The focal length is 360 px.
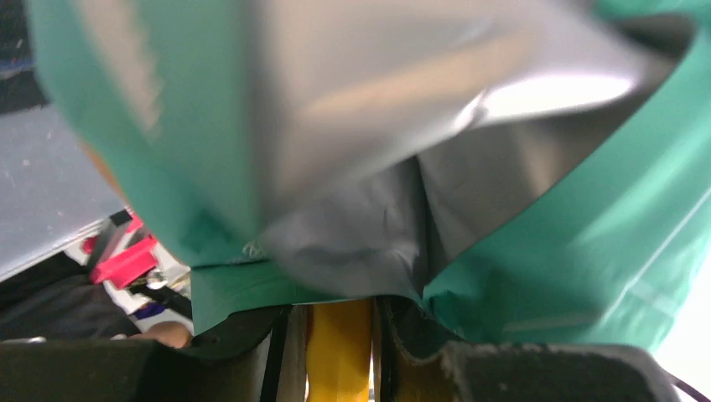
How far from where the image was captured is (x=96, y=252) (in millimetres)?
761

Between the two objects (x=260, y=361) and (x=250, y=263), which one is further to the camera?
(x=250, y=263)

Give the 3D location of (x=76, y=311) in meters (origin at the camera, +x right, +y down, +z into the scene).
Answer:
(-0.623, 0.236, 0.779)

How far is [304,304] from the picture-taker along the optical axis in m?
0.107

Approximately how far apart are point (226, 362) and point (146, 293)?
98.9 cm

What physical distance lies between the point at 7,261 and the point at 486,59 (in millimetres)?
647

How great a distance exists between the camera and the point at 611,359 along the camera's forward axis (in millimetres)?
32

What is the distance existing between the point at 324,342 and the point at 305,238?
3.7cm

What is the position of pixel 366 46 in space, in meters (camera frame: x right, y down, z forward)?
(0.001, -0.040, 0.090)

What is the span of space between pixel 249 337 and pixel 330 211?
43 millimetres

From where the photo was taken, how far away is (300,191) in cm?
9.9

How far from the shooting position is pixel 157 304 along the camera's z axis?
2.915ft

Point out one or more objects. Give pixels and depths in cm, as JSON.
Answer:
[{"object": "yellow handle", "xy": [339, 352], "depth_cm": 11.5}]

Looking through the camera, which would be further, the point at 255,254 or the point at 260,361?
the point at 255,254

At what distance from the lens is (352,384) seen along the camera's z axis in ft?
0.388

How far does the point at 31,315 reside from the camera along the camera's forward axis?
0.734m

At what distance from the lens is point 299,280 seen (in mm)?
105

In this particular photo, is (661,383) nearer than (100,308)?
Yes
